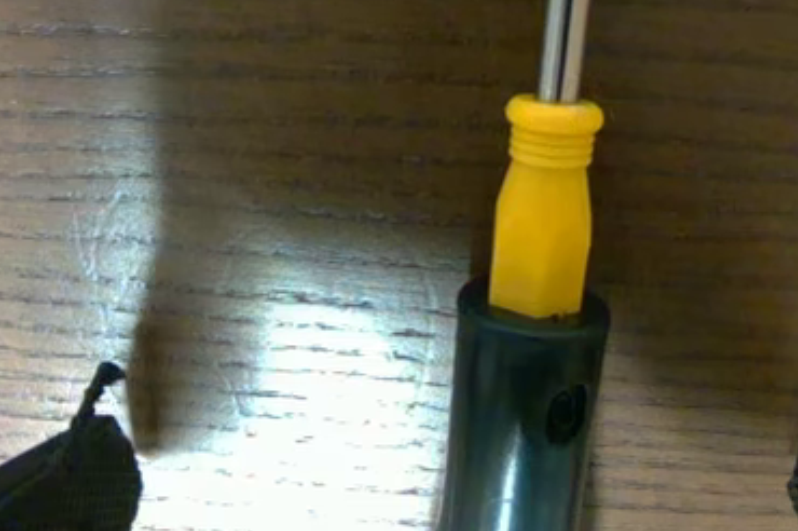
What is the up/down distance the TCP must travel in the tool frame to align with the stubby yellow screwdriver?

28 millimeters up

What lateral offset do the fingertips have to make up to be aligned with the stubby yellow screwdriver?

8 millimeters right

